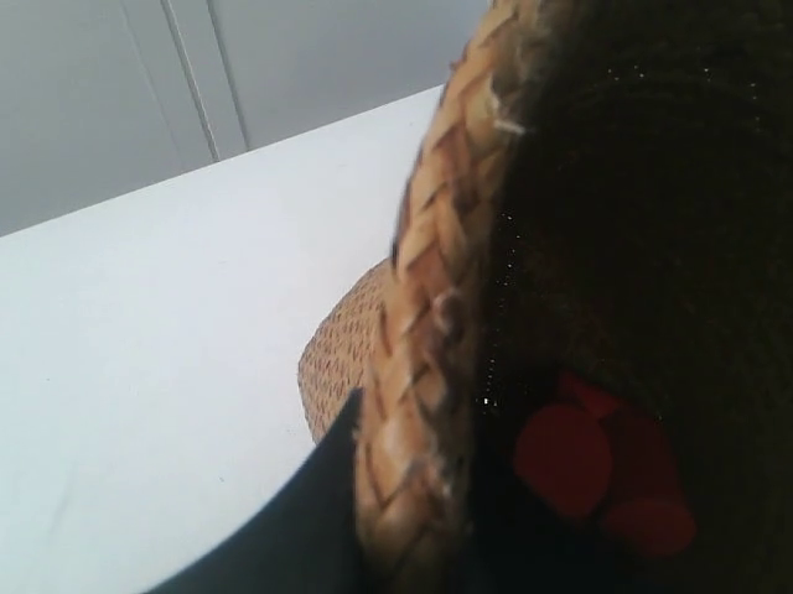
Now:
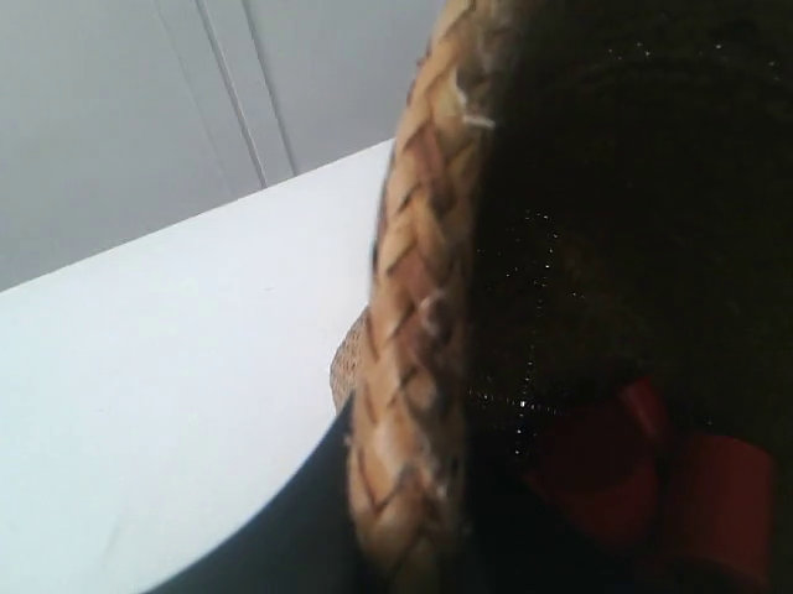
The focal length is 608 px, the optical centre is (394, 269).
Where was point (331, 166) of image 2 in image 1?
[286, 143]
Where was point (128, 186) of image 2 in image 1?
[73, 155]
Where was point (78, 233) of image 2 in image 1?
[19, 202]
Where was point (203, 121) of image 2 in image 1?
[154, 91]
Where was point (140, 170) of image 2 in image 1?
[86, 138]
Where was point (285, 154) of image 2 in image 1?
[239, 127]
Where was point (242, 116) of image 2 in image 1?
[194, 88]
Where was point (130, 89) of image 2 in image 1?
[78, 54]
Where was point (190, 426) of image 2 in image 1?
[139, 399]
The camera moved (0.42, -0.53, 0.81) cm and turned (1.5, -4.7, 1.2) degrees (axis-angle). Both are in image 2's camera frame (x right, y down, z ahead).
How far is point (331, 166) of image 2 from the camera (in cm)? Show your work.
Same point in image 1: (286, 143)
Lens distortion: small
With the camera's turn undone = (286, 143) rotated by (-1.5, 4.7, -1.2) degrees = (335, 163)
Shift in x = 335 - 331 = 4 px, too small to triangulate
Estimated depth ≈ 73.8 cm
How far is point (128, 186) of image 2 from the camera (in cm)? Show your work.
Same point in image 1: (73, 155)
Lens distortion: small
With the camera's turn undone = (73, 155) rotated by (-1.5, 4.7, -1.2) degrees = (133, 181)
Shift in x = 133 - 128 = 5 px, too small to triangulate
Estimated depth ≈ 64.9 cm
